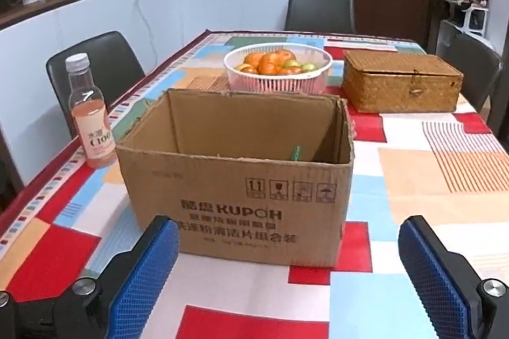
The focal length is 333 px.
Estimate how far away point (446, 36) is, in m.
2.18
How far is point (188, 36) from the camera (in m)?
2.19
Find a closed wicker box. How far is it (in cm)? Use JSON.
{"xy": [403, 82], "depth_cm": 66.0}
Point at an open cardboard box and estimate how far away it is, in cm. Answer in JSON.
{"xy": [238, 187], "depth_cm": 29.7}
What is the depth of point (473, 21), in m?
1.93
